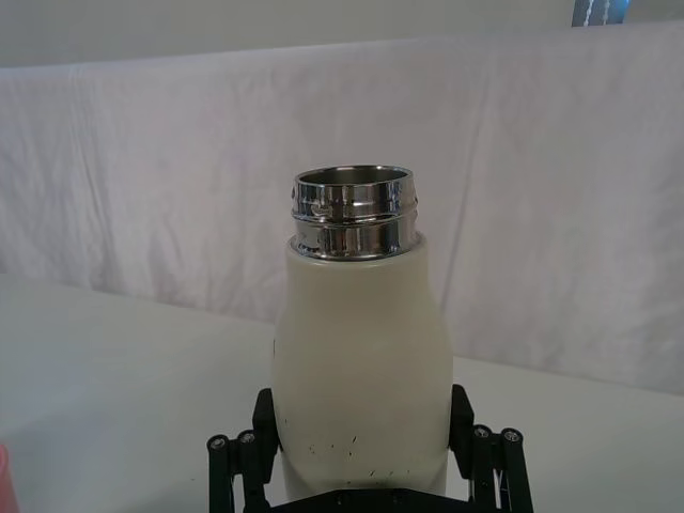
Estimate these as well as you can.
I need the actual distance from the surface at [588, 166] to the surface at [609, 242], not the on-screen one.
About 7.7cm.

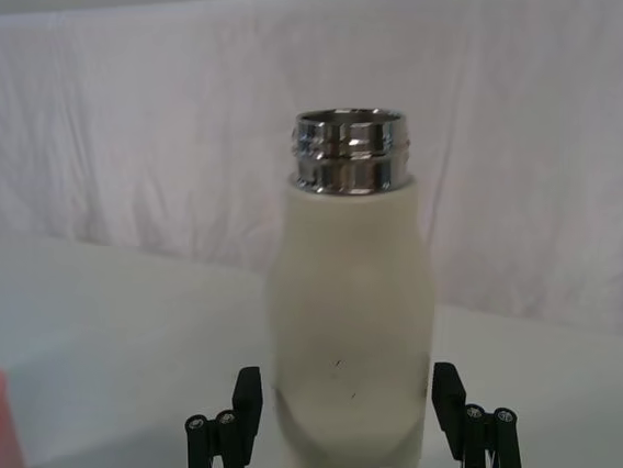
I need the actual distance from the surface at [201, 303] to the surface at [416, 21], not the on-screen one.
About 36.1cm.

